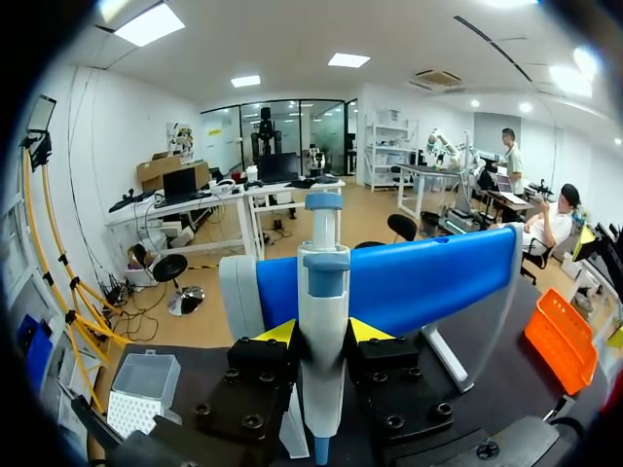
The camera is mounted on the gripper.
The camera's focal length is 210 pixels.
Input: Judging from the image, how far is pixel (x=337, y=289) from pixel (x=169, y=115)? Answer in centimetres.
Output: 454.9 cm
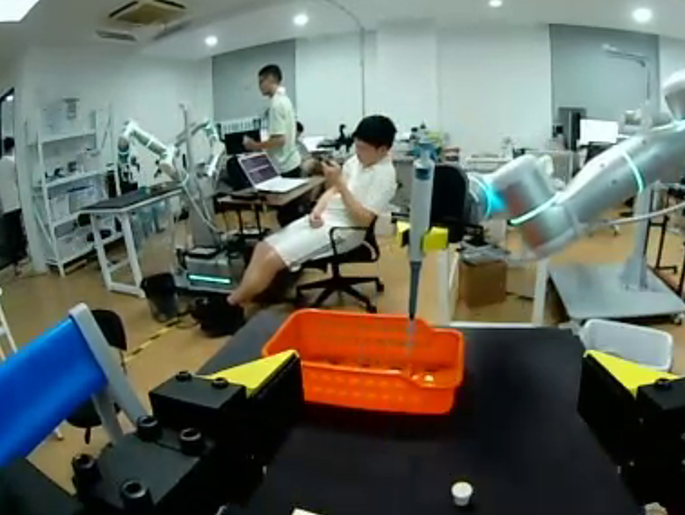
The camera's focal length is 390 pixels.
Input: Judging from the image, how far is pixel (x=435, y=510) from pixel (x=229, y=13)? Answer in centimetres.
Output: 459.2 cm
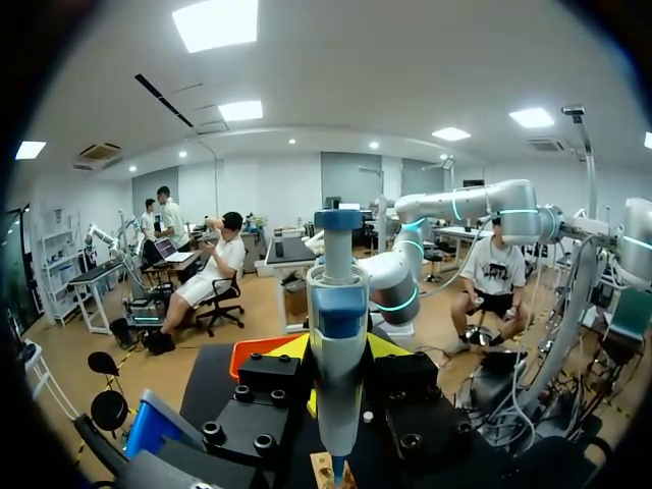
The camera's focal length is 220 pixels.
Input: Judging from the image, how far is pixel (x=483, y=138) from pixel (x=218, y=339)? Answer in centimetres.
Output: 540.9 cm
